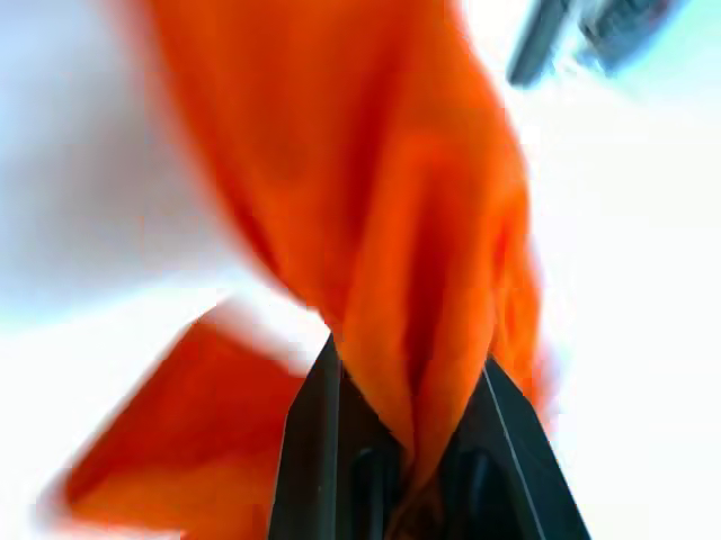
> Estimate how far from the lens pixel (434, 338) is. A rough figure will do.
Roughly 7 cm.
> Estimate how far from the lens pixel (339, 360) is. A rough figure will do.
Roughly 7 cm.
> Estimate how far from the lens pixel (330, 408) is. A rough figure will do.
Roughly 6 cm.
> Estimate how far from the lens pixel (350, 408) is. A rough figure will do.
Roughly 6 cm.
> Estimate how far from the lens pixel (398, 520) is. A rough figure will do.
Roughly 6 cm.
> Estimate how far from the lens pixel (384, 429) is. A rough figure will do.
Roughly 6 cm.
